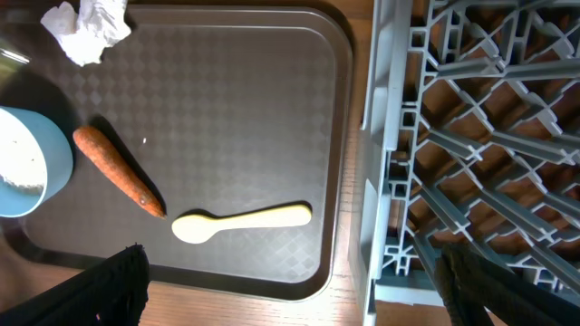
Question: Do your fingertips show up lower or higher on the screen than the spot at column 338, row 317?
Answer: The fingertips are higher in the frame.

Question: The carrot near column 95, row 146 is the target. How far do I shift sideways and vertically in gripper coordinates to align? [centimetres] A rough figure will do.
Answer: It's 20 centimetres left and 4 centimetres down.

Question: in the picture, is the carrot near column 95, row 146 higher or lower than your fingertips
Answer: In the picture, the carrot near column 95, row 146 appears higher than the fingertips.

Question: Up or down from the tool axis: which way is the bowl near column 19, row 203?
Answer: Go down.

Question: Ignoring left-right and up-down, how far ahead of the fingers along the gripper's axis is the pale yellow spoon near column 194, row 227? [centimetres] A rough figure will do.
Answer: Around 19 centimetres forward.

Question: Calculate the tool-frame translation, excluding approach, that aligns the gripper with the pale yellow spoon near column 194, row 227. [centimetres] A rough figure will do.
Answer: You'd move 10 centimetres left and 13 centimetres down.

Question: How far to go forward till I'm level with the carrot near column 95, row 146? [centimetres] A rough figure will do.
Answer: Around 21 centimetres forward.

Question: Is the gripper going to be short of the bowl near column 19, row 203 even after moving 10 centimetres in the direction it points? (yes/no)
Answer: yes

